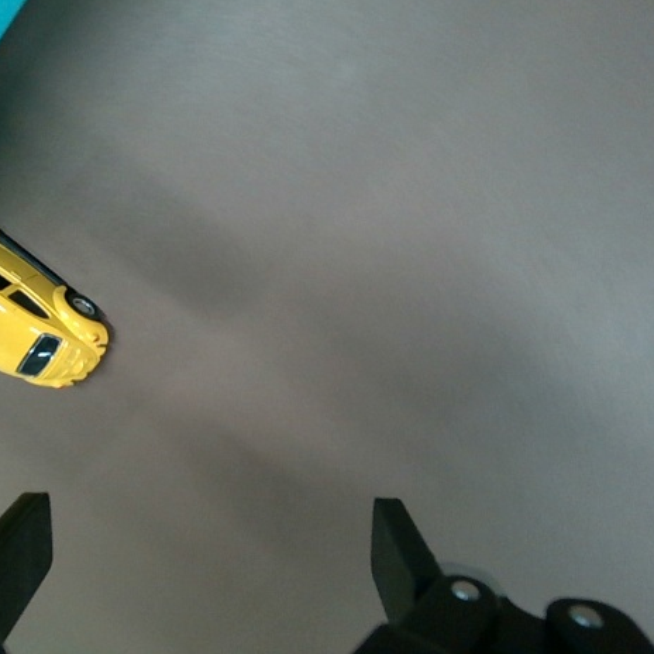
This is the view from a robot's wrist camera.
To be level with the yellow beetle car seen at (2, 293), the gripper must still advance 8 centimetres.
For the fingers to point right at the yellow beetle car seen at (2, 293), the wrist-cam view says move up.
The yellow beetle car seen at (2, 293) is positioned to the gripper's left.
